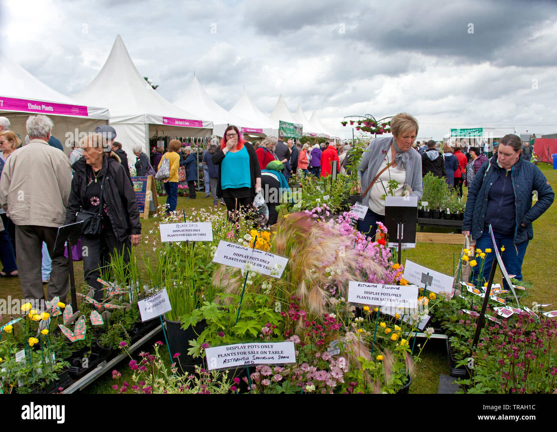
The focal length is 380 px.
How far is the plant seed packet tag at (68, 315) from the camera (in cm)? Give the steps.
Edges: (70, 305), (63, 324)
True size ≈ 11.8 cm
Size in pixels = √((70 − 63)² + (324 − 305)²) = 20 px
Distance = focal length × true size / size in pixels = 380 × 11.8 / 20 = 224.2 cm
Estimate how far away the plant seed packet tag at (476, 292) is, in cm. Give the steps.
Edges: (466, 287), (484, 295)
True size ≈ 13.8 cm
Size in pixels = √((484 − 466)² + (295 − 287)²) = 20 px
Distance = focal length × true size / size in pixels = 380 × 13.8 / 20 = 262.2 cm
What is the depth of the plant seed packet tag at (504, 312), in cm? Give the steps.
Edges: (493, 307), (511, 315)
True size ≈ 12.3 cm
Size in pixels = √((511 − 493)² + (315 − 307)²) = 20 px
Distance = focal length × true size / size in pixels = 380 × 12.3 / 20 = 233.7 cm
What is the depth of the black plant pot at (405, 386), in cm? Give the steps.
Edges: (410, 374), (398, 394)
True size ≈ 12.2 cm
Size in pixels = √((410 − 398)² + (394 − 374)²) = 23 px
Distance = focal length × true size / size in pixels = 380 × 12.2 / 23 = 201.6 cm
